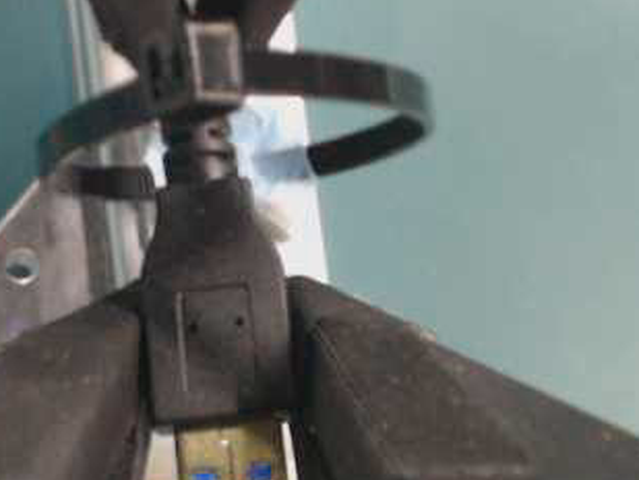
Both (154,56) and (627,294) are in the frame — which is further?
(627,294)

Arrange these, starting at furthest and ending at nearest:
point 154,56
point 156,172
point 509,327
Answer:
point 156,172 > point 509,327 > point 154,56

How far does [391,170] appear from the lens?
22.0 cm

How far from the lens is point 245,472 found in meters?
0.122

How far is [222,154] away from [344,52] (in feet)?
0.334

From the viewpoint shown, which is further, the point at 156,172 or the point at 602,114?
the point at 602,114

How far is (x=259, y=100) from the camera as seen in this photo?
181 mm

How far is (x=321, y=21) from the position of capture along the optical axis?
0.220 meters

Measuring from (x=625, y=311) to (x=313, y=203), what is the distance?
72mm

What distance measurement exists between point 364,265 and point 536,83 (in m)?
0.044

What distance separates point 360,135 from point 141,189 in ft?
0.095

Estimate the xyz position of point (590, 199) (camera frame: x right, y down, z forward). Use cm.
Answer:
(4.6, -0.7, 22.9)

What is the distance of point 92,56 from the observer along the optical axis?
0.616ft

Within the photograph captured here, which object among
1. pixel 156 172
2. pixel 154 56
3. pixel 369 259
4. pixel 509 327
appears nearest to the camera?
pixel 154 56

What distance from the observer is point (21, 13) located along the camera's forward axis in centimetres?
20.7

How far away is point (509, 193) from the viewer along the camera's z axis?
8.86 inches

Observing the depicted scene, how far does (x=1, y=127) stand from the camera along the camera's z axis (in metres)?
0.203

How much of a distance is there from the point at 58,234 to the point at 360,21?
0.070m

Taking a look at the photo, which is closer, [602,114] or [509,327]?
[509,327]

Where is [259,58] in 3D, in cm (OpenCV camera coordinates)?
(-0.5, -1.5, 11.3)

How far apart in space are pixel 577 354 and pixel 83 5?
9.7 cm

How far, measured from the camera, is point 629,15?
23.6cm

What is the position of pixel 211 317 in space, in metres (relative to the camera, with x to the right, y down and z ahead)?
(-0.010, 0.007, 0.118)
